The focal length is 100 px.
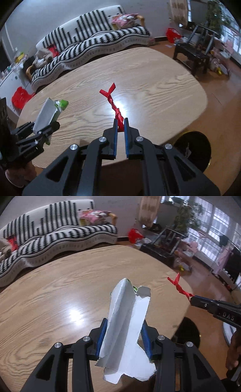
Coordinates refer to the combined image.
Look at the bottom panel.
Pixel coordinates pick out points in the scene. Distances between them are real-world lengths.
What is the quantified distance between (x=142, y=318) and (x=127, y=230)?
232.8 cm

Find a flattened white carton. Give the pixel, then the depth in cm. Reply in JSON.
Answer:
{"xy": [126, 329], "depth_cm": 9.6}

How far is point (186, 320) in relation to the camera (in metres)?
0.472

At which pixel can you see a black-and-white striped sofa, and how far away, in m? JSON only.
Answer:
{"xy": [58, 234], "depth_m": 0.661}

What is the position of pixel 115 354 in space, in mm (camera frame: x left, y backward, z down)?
(5, -80, 57)

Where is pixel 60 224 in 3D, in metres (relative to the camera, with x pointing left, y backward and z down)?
(0.776, -0.836, -0.897)

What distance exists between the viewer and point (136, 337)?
0.090 m

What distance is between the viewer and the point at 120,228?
1.737 meters

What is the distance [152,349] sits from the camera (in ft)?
0.215

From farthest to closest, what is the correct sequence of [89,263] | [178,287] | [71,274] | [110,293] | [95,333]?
[89,263]
[71,274]
[110,293]
[178,287]
[95,333]

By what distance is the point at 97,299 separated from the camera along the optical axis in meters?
0.253

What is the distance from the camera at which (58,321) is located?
0.192 m

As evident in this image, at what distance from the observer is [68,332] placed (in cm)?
17.9

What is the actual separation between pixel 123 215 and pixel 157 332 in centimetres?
222.9

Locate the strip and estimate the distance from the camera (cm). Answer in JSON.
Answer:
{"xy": [179, 287], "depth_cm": 17.3}

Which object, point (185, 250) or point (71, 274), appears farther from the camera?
point (185, 250)

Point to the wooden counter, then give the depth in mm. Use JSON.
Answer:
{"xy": [50, 296], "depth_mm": 239}

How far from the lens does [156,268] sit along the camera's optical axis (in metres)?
0.411

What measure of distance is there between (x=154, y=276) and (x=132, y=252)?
0.727 ft

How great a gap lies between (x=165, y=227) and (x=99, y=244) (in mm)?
1081

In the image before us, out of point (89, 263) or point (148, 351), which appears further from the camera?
point (89, 263)
